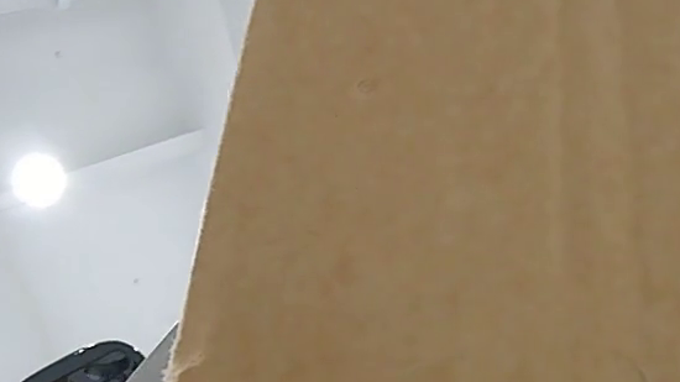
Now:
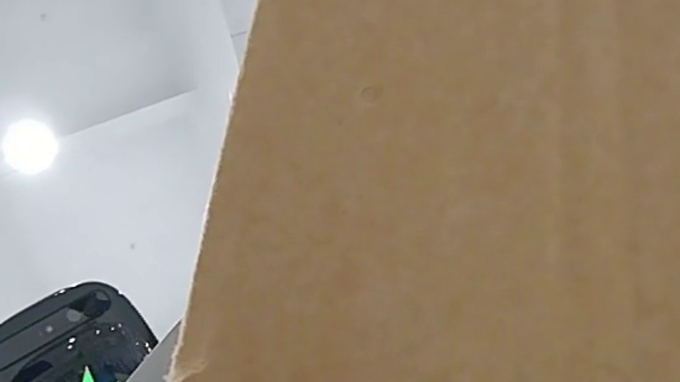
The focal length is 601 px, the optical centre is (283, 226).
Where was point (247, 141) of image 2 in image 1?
moved
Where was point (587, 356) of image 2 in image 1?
moved
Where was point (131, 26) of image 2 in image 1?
[143, 66]
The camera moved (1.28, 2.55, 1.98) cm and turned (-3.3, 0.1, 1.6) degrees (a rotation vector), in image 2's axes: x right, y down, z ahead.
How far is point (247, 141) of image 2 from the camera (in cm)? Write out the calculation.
Same point in image 1: it moved, so can't triangulate
Depth by eye ≈ 6.7 cm
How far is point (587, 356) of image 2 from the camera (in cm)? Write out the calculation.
Same point in image 1: it moved, so can't triangulate
Depth by eye ≈ 5.8 cm
